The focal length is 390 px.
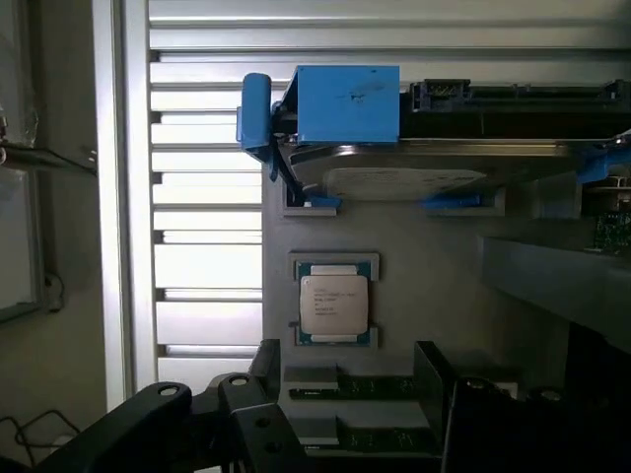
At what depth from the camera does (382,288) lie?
0.834ft

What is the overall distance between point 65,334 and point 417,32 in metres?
1.245

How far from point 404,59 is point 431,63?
0.017 metres

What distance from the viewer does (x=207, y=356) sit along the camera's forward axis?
269mm

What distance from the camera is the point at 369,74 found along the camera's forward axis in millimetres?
97

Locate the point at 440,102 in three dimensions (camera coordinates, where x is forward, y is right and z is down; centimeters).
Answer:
(10.2, 3.3, -3.7)

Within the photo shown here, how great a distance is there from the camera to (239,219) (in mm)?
261

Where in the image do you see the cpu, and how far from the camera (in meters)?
[334,305], 0.243 meters

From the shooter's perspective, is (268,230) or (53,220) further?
(53,220)

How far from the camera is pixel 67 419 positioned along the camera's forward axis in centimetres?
114.3

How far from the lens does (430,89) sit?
10.2cm

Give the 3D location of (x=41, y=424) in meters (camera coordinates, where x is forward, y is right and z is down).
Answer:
(1.148, -0.816, 0.548)

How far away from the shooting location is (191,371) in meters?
0.269

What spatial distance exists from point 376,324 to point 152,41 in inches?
9.40

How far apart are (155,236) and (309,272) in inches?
4.32

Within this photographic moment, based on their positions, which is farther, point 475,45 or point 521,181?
point 475,45

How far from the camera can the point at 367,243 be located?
25.2 centimetres

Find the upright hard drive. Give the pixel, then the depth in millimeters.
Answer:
(394, 176), 147 millimeters
